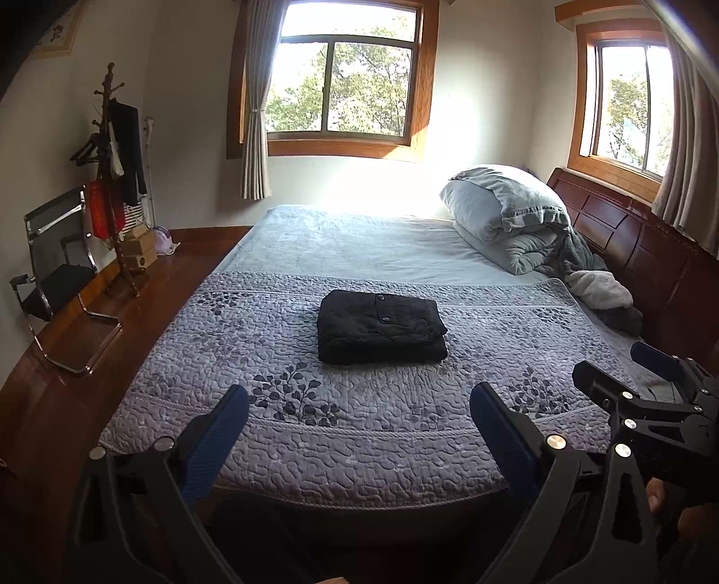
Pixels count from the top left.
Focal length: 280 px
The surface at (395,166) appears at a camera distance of 2.11 meters.
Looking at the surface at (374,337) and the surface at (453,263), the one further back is the surface at (453,263).
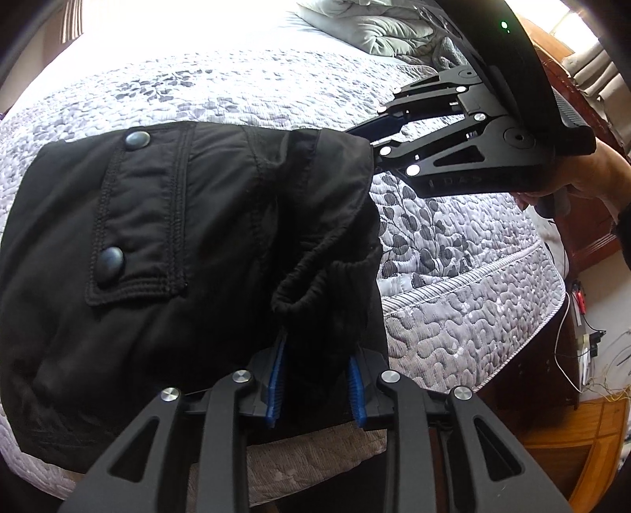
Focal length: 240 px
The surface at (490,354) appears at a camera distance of 0.25 meters.
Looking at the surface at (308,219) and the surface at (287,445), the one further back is the surface at (287,445).
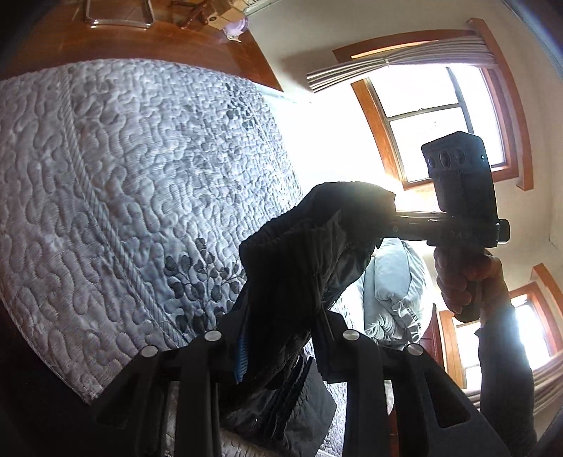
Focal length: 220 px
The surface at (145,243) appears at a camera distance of 0.21 meters.
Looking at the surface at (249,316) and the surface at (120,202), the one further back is the surface at (120,202).
